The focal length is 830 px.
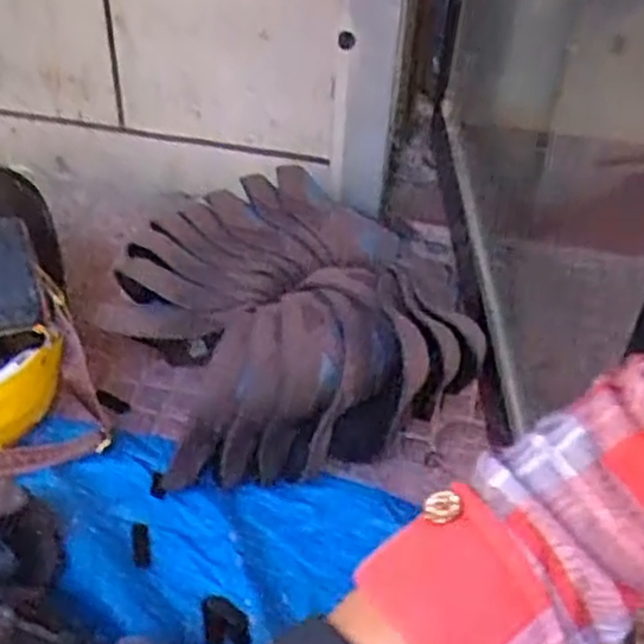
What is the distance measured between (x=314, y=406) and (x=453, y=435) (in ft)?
0.695

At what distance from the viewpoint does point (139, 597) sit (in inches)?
32.55

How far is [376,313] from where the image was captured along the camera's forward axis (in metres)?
0.906

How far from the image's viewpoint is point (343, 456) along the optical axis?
96.4cm

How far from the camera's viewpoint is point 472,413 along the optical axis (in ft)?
3.461

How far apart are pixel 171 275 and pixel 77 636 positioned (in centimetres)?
41.0

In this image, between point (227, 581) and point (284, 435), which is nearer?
point (227, 581)

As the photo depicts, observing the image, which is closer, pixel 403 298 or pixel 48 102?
pixel 403 298

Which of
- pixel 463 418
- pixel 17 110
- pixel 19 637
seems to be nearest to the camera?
pixel 19 637

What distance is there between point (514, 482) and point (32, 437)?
0.803 metres

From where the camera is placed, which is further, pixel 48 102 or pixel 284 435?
pixel 48 102

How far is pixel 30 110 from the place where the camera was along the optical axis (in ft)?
4.215

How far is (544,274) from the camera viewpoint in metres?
1.286

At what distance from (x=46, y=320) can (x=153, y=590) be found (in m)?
0.321

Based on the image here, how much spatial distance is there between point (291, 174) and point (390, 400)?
14.45 inches

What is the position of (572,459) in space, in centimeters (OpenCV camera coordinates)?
(8.0, 4.4, 27.2)

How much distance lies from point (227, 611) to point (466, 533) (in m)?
0.626

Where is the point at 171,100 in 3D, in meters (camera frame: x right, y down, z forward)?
(-0.219, -0.321, 1.204)

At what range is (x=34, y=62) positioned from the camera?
3.985 ft

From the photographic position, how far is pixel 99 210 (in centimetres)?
133.7

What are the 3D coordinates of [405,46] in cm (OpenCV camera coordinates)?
(12.2, -40.7, 124.9)

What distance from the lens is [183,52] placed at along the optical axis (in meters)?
1.140

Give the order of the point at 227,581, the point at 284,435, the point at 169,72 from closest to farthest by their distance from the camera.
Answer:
1. the point at 227,581
2. the point at 284,435
3. the point at 169,72
